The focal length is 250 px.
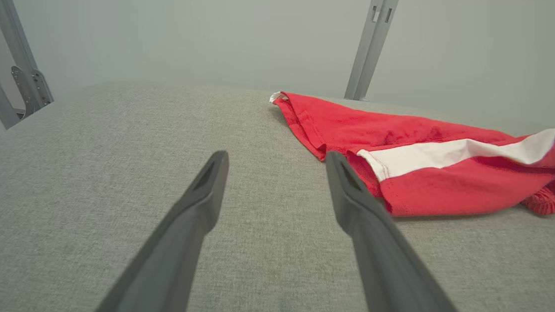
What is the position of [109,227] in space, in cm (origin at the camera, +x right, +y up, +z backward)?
(-12.4, -5.3, -17.5)

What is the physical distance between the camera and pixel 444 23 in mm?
602

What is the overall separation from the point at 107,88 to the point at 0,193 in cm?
21.0

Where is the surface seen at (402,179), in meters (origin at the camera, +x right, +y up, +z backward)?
(0.109, -0.021, -0.215)

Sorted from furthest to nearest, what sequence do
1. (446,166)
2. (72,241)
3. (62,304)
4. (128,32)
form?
(128,32)
(446,166)
(72,241)
(62,304)

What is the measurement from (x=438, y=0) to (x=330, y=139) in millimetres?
569

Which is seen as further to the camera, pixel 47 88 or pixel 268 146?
pixel 47 88

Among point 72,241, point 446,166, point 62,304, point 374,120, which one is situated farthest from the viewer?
point 374,120

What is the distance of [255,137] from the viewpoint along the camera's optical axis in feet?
0.924

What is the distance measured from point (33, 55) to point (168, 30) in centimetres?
38.9

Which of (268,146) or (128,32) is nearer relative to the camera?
(268,146)

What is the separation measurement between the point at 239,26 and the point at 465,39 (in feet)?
1.934

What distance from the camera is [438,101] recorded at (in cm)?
73.7

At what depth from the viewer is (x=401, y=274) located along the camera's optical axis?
0.203 ft

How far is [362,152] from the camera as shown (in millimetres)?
235

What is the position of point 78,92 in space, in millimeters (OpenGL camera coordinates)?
(-287, 92, -332)

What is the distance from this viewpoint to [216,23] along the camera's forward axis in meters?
0.586

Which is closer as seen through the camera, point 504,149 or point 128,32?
point 504,149

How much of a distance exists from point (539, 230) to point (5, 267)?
0.426m

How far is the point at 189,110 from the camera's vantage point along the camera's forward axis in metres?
0.315

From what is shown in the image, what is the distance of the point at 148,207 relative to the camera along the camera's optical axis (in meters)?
0.193

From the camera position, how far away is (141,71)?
25.43 inches

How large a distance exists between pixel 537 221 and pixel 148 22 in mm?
772
